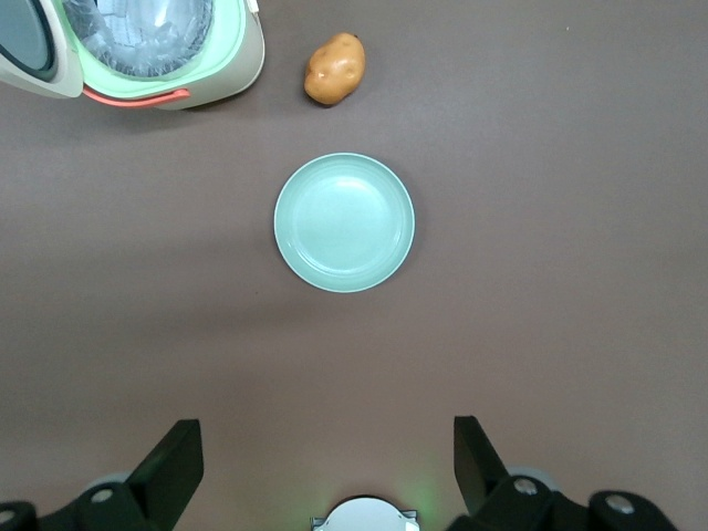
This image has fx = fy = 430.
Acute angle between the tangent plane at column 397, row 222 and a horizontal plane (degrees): 14°
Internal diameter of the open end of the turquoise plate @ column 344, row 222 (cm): 18.4 centimeters
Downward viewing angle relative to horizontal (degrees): 76°
